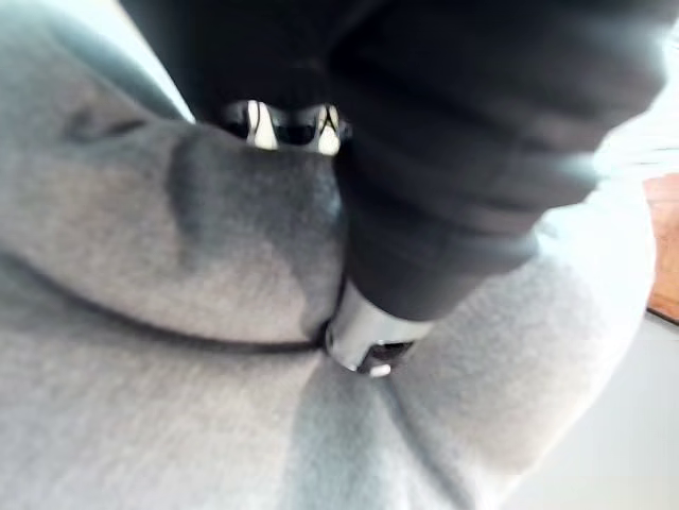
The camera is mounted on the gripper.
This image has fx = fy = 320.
I'd like to know the distance between the grey cloth seen at (159, 371) and the surface at (47, 383). A rough figure will do.
23 mm

I'd like to know the distance between the surface at (129, 71) and the surface at (621, 298).
A. 156 mm
B. 88 mm
A.

I'd like to know the distance between the surface at (627, 233) and the surface at (125, 424).
A. 147 mm
B. 298 mm
C. 73 mm
D. 604 mm
A.

I'd like to know the distance between the surface at (4, 340) and the surface at (487, 344).
A. 121 mm
B. 25 mm
C. 42 mm
D. 71 mm
A.

does the grey cloth seen at (159, 371) sit further than 120 mm away from the lens
A. No
B. Yes
A.

